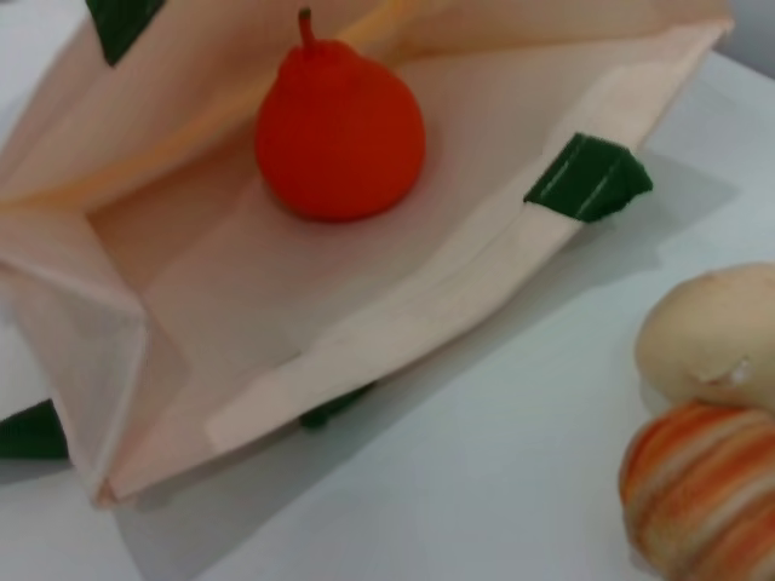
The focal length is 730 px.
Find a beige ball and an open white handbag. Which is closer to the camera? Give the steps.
Beige ball: pixel (713, 338), depth ~ 24.3 cm
Open white handbag: pixel (400, 291), depth ~ 32.0 cm
Compare the depths: 24.3 < 32.0
Closer: beige ball
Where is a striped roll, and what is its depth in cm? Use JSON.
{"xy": [704, 489], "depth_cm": 21.3}
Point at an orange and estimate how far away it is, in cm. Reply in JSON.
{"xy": [339, 131], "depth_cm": 33.2}
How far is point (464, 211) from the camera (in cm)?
34.5
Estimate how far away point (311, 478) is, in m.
0.270
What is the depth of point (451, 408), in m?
0.284
